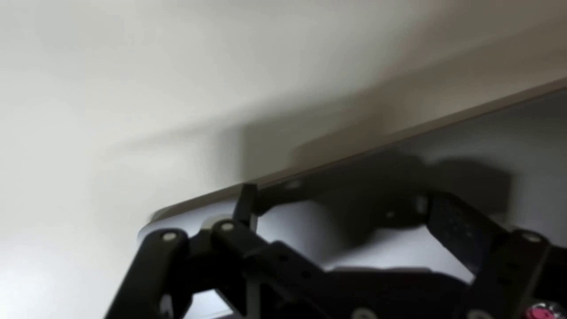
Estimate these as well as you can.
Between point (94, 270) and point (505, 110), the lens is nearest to point (505, 110).
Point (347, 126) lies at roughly 16.3 cm from the camera.
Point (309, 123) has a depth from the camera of 16.4 cm.
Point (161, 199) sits 17.6 cm from the camera.
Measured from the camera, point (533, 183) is 15.7 cm away.
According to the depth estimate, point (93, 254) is 18.5 cm from the camera.
